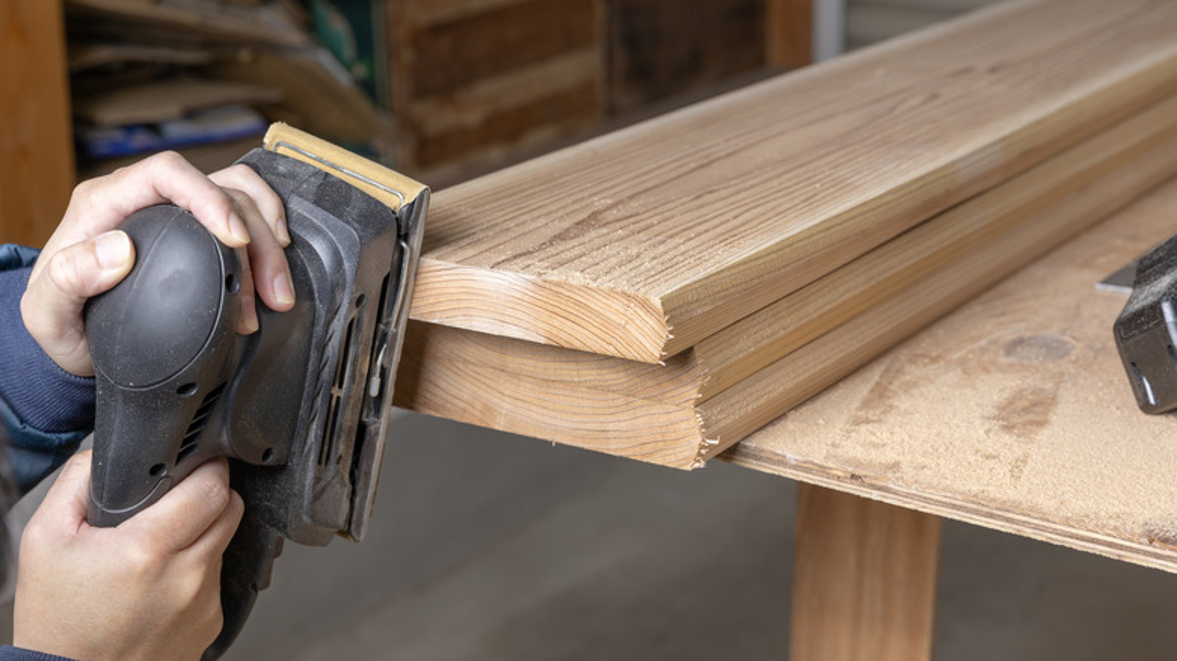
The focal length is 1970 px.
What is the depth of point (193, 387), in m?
0.924
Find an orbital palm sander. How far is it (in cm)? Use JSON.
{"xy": [266, 373], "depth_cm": 96.4}
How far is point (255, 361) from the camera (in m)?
0.955
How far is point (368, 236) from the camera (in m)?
0.974
